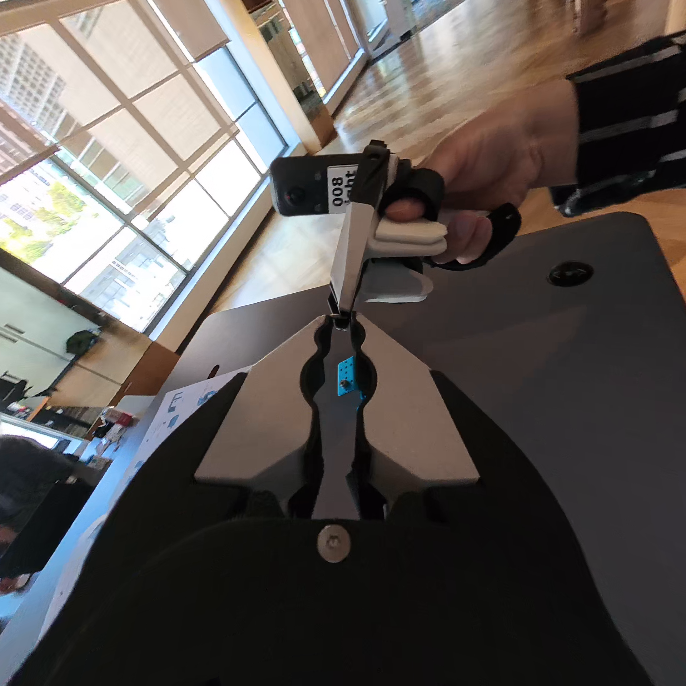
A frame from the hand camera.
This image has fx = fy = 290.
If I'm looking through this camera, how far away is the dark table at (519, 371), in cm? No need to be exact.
25 centimetres.
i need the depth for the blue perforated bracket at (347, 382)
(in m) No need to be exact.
0.30 metres.
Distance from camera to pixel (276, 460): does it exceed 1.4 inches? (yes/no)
Yes.
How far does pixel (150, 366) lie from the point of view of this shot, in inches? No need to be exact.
105 inches.
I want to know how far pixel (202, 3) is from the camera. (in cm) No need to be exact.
405 centimetres.
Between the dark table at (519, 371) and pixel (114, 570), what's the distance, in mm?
280 millimetres.
